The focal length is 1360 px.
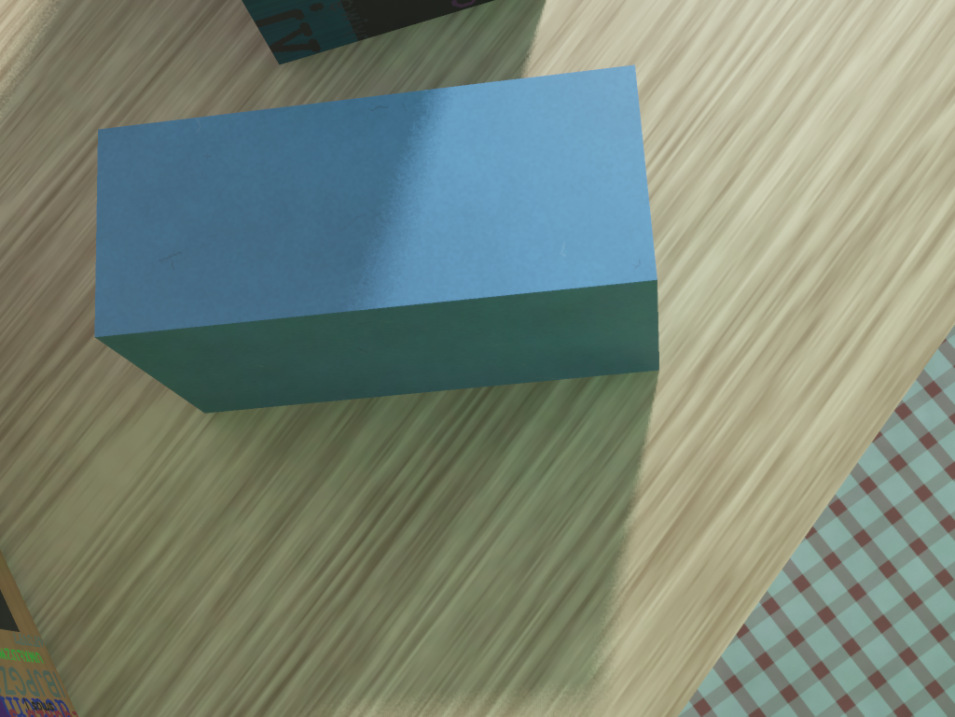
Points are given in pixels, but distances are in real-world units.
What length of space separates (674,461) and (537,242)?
0.213ft

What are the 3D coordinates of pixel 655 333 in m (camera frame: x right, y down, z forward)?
(0.032, -0.004, 0.243)

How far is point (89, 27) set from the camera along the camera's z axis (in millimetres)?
306

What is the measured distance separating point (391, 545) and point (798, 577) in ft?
2.583

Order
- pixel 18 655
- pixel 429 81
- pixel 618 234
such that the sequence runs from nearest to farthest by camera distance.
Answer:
pixel 618 234
pixel 18 655
pixel 429 81

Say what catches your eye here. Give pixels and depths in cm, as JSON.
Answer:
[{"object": "block", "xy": [381, 244], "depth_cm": 22.2}]

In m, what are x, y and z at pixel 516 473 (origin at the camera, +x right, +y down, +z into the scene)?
(0.008, 0.023, 0.266)

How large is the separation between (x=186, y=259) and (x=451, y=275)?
45mm

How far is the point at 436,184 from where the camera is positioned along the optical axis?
0.223 metres

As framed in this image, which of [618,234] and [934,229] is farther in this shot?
[934,229]

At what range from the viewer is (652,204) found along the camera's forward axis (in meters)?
0.277

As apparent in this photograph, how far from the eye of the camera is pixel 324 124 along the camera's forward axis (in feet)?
0.751

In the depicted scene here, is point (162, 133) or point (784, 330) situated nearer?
point (162, 133)

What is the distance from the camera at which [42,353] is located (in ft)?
0.939

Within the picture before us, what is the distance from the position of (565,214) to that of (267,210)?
50 millimetres

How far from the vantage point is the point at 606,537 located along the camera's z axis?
0.260m

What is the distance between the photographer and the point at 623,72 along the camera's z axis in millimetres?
224

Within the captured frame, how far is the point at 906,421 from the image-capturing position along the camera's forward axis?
1.019 m
